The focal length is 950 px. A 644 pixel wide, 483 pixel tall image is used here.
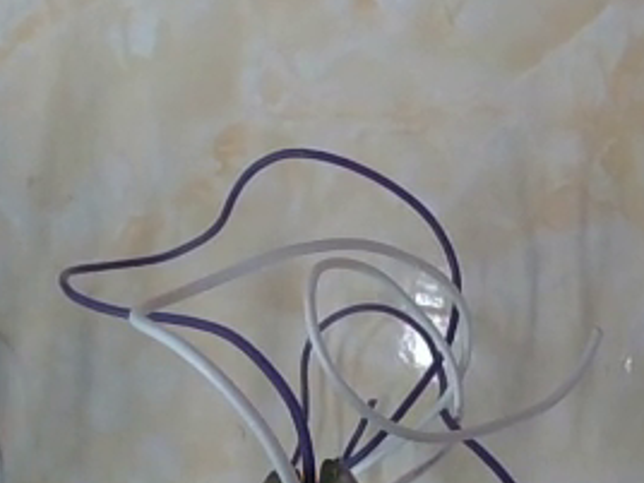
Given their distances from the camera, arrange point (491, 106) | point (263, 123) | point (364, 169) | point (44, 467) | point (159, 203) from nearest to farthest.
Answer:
point (491, 106)
point (364, 169)
point (263, 123)
point (159, 203)
point (44, 467)

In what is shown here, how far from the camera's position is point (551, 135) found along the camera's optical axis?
0.738ft

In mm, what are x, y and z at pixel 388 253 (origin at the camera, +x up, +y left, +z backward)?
(-4, -17, -250)

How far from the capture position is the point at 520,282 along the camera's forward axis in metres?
0.226

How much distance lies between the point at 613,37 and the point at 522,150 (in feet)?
0.105

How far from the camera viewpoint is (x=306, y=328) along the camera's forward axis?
264 millimetres

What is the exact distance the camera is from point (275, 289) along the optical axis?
27.2cm

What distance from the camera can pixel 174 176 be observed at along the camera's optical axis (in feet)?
0.987

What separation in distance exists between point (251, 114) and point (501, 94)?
8.1 cm

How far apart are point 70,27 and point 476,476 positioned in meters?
0.211

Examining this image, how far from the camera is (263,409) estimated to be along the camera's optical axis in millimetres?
272

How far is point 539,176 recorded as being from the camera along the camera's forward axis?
226mm

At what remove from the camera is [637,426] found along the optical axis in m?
0.205

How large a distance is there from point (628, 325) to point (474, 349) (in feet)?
0.129

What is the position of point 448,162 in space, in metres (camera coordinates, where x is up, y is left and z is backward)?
(0.020, -0.032, -0.241)

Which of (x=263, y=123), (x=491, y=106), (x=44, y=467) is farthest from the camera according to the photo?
(x=44, y=467)

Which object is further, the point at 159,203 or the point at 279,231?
the point at 159,203

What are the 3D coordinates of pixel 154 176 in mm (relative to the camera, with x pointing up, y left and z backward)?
(20, 53, -306)

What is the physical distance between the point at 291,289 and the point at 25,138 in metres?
0.137

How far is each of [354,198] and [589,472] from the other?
3.76 inches

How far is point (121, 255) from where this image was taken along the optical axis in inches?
12.33

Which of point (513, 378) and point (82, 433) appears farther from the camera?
point (82, 433)

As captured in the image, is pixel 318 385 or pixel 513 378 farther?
pixel 318 385
